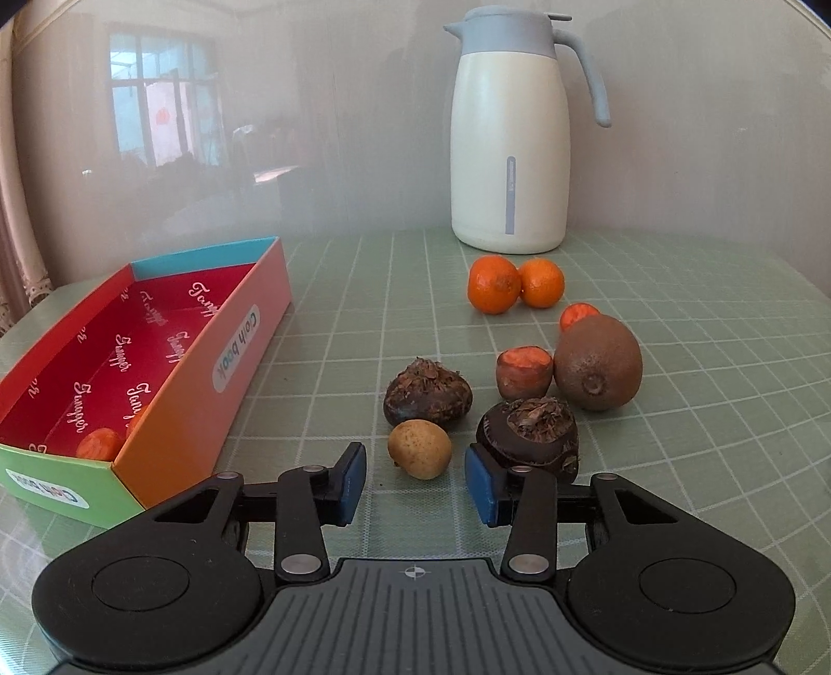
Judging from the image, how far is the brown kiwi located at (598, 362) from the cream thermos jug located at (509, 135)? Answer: 9.8 in
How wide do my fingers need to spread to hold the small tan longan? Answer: 1.1 in
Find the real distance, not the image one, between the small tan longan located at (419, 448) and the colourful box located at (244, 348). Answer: 5.1 in
